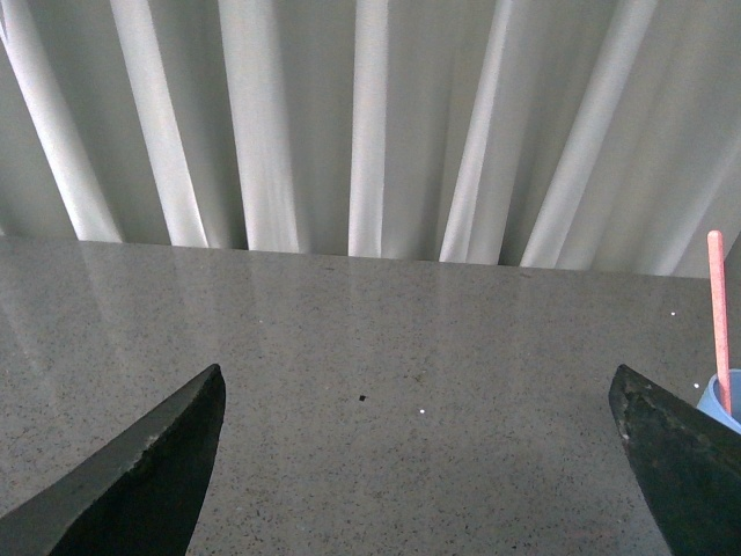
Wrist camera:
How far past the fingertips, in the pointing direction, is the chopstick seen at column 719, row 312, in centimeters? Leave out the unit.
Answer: 17.9
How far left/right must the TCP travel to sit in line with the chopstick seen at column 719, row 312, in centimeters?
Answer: right 22.6
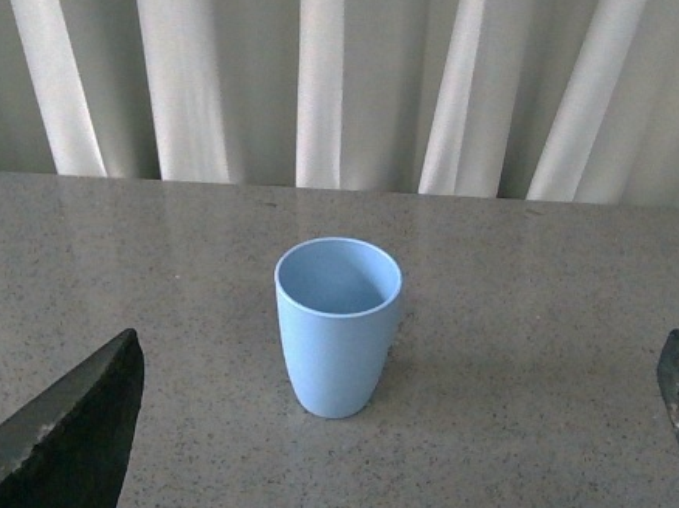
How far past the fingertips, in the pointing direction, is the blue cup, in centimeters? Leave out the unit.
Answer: 19.6
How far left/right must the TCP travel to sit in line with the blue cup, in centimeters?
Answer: left 0.8
